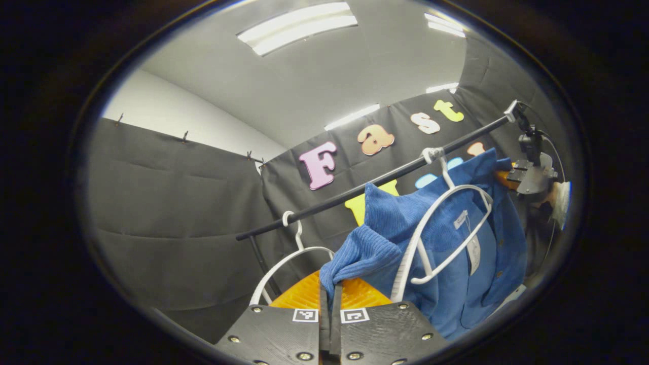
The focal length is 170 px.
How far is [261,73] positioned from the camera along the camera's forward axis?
1.47 meters

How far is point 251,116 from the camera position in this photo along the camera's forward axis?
2.14 meters

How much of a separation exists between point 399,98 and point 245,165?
2.67 meters

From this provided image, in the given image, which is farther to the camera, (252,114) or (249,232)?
(252,114)

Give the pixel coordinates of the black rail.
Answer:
(365, 187)

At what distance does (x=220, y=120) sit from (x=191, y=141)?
113.5 cm

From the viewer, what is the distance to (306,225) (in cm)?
99.7

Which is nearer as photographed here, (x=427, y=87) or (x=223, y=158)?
(x=223, y=158)

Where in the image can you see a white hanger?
(446,223)

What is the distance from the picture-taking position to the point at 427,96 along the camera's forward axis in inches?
38.11

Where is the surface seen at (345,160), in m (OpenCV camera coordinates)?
(0.141, -0.184, 1.075)

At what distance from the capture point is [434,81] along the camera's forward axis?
175.5 cm

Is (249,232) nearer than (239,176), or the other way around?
(249,232)

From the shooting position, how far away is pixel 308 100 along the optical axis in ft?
7.00

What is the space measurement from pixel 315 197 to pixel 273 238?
422 mm

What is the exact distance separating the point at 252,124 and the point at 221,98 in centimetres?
79.3

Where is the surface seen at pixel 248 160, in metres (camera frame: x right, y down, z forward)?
(-0.660, -0.236, 1.286)

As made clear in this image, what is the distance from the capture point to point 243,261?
69.9 centimetres

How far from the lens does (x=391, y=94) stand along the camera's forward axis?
2.14 meters
